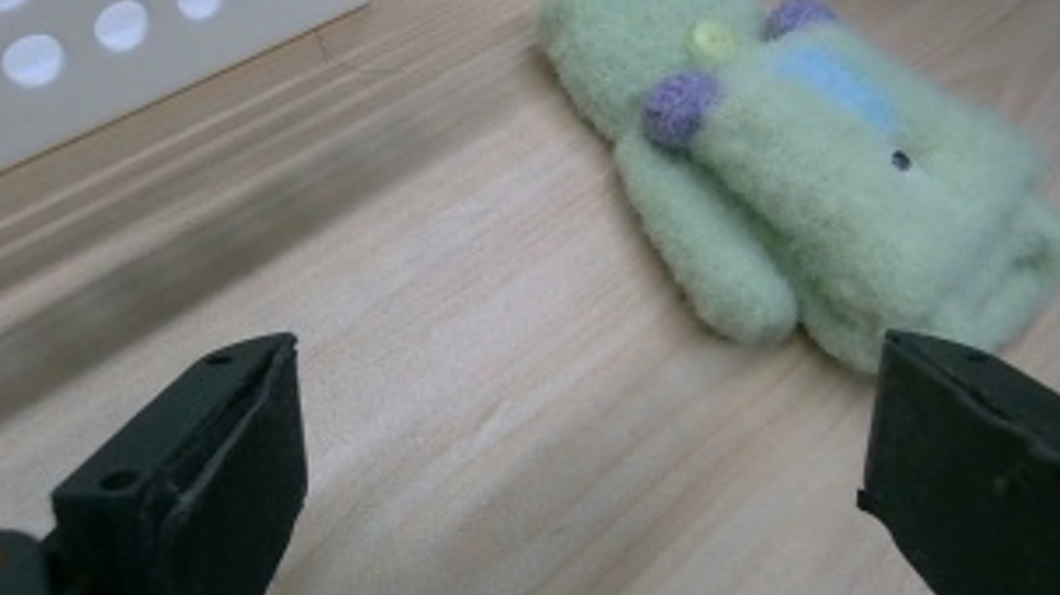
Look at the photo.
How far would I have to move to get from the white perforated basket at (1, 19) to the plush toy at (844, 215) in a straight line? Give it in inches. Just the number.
5.4
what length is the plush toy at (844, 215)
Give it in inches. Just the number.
4.6
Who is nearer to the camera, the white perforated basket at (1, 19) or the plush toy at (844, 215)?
white perforated basket
